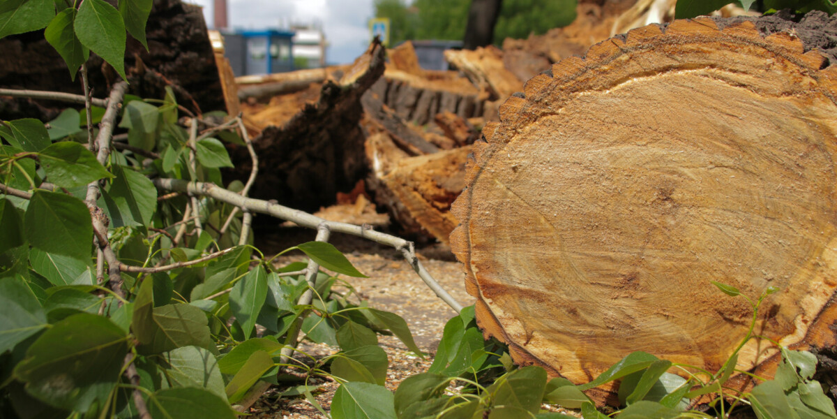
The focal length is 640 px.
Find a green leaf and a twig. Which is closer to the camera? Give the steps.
Green leaf: at (74, 362), depth ~ 44.8 cm
Twig: at (311, 223), depth ~ 78.3 cm
Compare the depths: 44.8 < 78.3
Closer to the camera: green leaf
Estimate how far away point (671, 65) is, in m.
0.653
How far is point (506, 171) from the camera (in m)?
0.691
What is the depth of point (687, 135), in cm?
65.2
